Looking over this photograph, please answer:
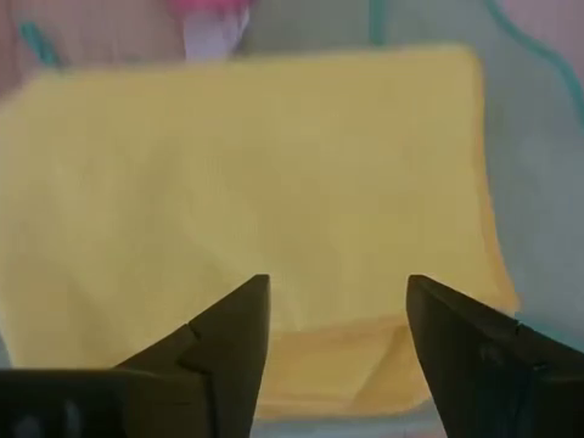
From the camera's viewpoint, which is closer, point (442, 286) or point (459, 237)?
point (442, 286)

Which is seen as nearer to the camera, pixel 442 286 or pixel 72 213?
pixel 442 286

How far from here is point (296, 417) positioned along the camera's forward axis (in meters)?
0.176

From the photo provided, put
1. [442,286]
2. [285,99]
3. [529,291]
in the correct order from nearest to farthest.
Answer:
[442,286]
[285,99]
[529,291]

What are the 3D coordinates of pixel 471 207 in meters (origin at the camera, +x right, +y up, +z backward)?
(0.071, 0.005, -0.154)

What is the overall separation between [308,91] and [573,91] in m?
0.133

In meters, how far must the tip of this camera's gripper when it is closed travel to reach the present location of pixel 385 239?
0.053

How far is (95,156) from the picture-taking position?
15.5cm

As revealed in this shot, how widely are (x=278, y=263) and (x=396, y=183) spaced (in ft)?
0.184

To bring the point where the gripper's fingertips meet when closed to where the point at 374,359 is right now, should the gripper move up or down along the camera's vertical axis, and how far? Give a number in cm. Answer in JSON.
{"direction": "down", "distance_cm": 3.7}

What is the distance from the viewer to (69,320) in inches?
6.27

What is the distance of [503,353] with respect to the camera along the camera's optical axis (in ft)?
0.206

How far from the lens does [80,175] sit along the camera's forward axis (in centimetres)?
15.6

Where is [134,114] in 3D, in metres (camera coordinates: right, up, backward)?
(-0.061, 0.040, -0.155)

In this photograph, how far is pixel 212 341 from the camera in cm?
6.8

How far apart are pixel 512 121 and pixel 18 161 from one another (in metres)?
0.216

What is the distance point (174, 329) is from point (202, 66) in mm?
106

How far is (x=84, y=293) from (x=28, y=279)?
0.074ft

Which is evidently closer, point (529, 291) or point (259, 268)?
point (259, 268)

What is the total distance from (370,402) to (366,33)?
0.167 metres

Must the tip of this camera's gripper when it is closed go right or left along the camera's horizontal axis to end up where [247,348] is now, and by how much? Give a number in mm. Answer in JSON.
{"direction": "left", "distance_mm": 22}

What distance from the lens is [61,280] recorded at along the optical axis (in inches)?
6.25

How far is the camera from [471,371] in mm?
72

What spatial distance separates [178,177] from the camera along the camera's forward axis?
15.4cm

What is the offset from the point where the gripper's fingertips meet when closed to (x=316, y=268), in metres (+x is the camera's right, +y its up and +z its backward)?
(-0.004, 0.000, -0.047)

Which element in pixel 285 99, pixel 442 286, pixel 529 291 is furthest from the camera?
pixel 529 291

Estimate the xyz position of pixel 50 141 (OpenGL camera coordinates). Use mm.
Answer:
(-95, 30, -157)
